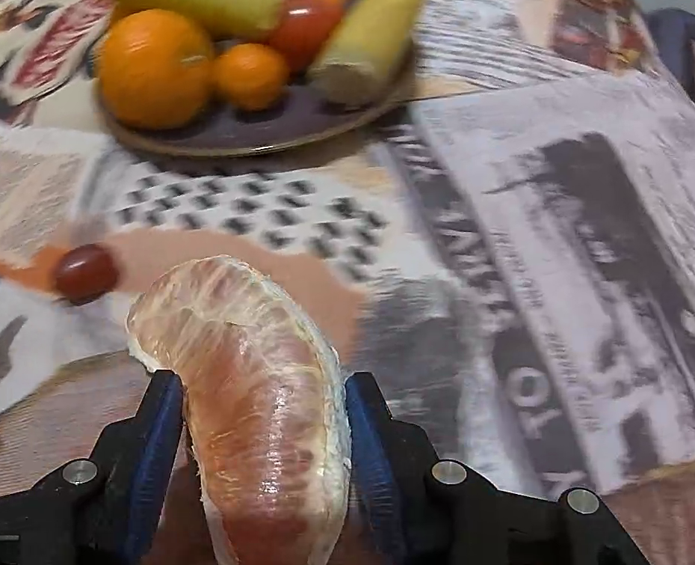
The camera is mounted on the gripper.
direct distance the spot at pixel x=607, y=472–the printed tablecloth at x=608, y=226 (metres) = 0.12
the spot at pixel x=252, y=427 depth estimate (metres) = 0.10
farther of the spot at pixel x=334, y=483 and the spot at pixel x=527, y=311 = spot at pixel x=527, y=311
closer: the printed tablecloth at x=608, y=226 or the spot at pixel x=404, y=396 = spot at pixel x=404, y=396
range the spot at pixel x=261, y=86 to the spot at pixel x=451, y=465 (metres) = 0.19
